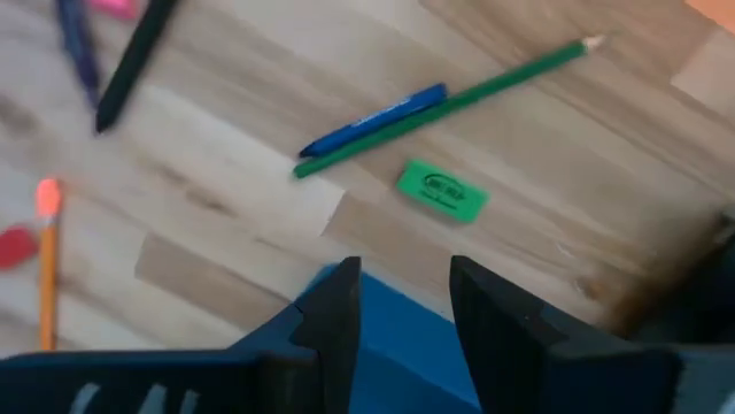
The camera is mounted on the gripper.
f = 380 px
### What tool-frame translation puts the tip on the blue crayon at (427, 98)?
right: 1 inch, then up: 2 inches, then forward: 4 inches

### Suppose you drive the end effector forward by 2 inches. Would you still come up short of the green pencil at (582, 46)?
yes

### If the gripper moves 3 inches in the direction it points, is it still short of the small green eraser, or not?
yes

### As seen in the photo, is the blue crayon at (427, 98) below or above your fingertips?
above

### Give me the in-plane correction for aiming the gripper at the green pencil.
right: 4 inches, then up: 3 inches

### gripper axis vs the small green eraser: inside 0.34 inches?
no

